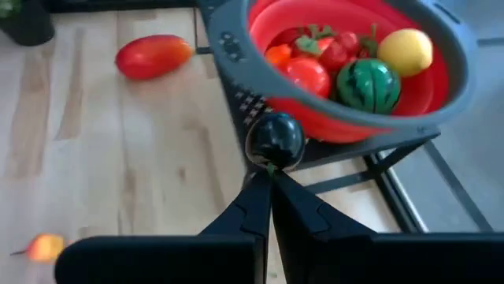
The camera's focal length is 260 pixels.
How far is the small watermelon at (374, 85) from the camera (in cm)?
20.7
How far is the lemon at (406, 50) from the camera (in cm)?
23.3
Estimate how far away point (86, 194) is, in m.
0.317
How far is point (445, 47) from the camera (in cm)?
22.9
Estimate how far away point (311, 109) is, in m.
0.167
